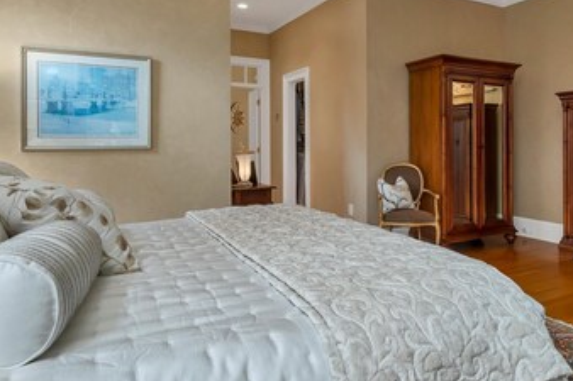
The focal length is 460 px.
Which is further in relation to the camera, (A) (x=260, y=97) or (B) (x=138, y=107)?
(A) (x=260, y=97)

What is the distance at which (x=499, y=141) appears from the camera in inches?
179

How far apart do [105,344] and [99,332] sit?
59mm

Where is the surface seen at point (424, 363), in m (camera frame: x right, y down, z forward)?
(0.33, 0.40, 1.09)

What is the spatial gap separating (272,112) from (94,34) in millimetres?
3561

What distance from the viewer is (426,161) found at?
4.49 metres

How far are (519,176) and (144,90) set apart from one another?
4.04 metres

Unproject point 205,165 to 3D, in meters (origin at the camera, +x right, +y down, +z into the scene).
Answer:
(-0.63, -0.23, 3.89)

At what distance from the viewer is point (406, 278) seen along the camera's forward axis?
1.31 m

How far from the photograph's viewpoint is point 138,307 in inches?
48.1

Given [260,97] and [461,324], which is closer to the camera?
[461,324]

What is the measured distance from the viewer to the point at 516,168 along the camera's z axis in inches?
196

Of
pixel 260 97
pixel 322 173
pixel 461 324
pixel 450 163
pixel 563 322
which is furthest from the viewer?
pixel 260 97

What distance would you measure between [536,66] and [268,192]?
3.25 meters

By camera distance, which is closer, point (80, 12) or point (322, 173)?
point (80, 12)

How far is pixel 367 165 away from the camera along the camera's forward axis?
4553 mm

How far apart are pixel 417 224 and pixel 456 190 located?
2.09 ft

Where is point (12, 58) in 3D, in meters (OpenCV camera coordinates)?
(-1.83, -0.92, 3.31)

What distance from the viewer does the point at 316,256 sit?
1586 mm

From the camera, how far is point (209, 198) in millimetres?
3937

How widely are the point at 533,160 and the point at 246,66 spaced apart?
4.27 meters

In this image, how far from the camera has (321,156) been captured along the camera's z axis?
5525 mm

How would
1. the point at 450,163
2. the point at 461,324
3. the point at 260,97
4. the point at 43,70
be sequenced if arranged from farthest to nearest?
the point at 260,97 > the point at 450,163 > the point at 43,70 > the point at 461,324
